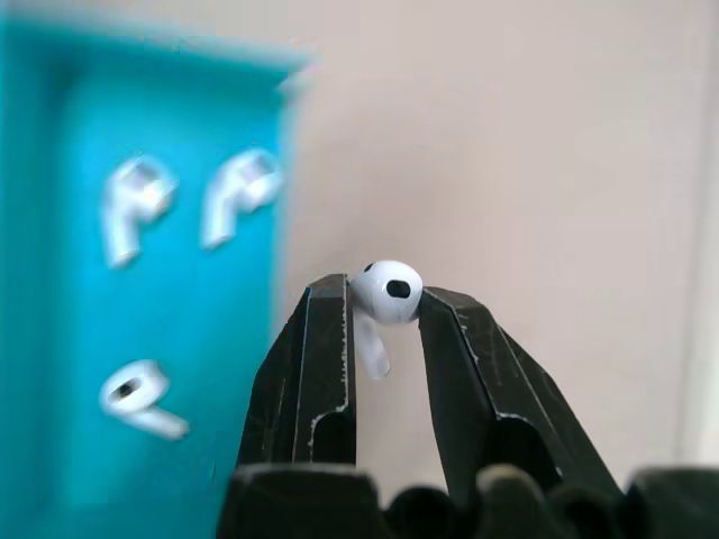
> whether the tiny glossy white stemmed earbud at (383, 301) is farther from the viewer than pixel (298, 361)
Yes
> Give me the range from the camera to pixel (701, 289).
Roughly 9.0in
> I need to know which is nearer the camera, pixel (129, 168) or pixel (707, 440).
Pixel (129, 168)
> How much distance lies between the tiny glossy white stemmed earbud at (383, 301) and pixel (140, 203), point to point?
Roughly 3.8in
